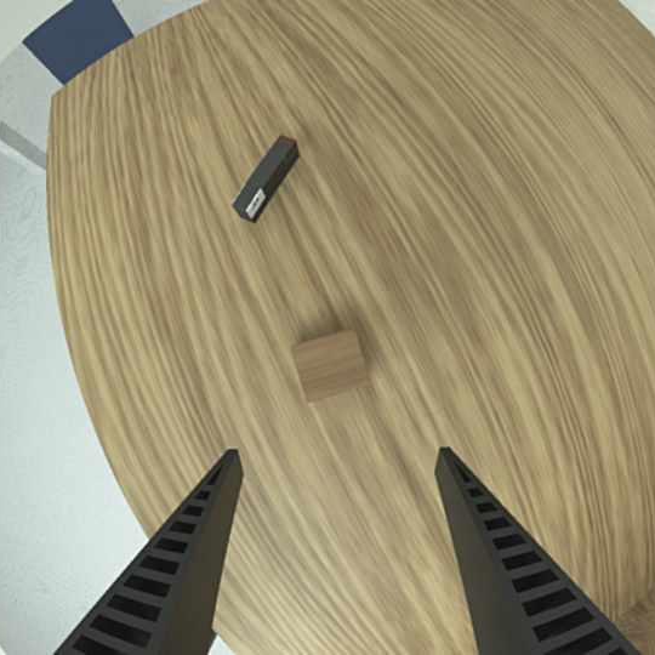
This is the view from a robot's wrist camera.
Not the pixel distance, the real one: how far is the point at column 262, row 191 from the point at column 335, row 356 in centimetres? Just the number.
13.7

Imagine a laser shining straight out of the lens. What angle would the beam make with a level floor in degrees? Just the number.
84

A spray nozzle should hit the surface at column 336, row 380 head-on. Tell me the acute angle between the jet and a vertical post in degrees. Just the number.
0

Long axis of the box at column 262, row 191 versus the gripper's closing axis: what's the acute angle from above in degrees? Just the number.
62

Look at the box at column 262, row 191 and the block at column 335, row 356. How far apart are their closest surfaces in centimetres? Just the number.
10.6

